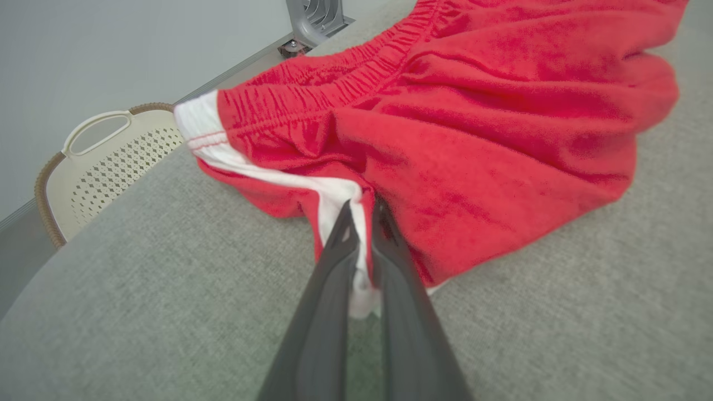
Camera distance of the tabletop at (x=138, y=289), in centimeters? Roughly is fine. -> 8
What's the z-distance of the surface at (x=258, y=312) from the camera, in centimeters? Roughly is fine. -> 8
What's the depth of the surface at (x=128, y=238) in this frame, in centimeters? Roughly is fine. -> 9
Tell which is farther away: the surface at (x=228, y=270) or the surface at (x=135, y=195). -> surface at (x=135, y=195)
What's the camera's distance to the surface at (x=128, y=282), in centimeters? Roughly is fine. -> 9
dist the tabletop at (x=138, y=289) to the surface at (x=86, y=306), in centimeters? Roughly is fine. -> 2
